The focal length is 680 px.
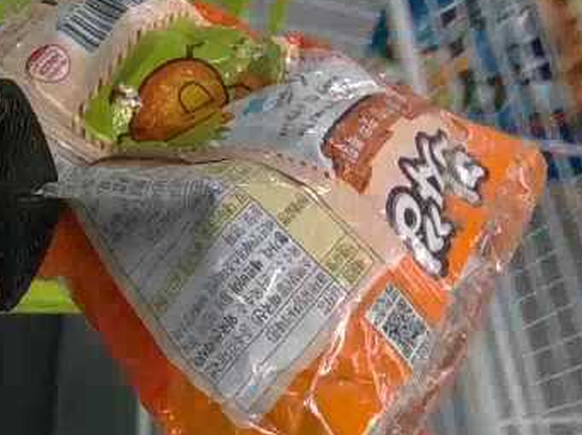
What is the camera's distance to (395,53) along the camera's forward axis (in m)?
0.637

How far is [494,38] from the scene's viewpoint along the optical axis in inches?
21.67

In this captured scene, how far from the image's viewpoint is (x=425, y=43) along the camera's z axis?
60.3 centimetres

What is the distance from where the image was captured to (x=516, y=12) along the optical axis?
0.549 metres

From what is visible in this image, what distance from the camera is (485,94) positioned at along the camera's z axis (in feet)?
1.811

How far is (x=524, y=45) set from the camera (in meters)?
0.540

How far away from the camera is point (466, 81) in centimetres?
56.6

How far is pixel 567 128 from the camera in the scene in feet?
1.686
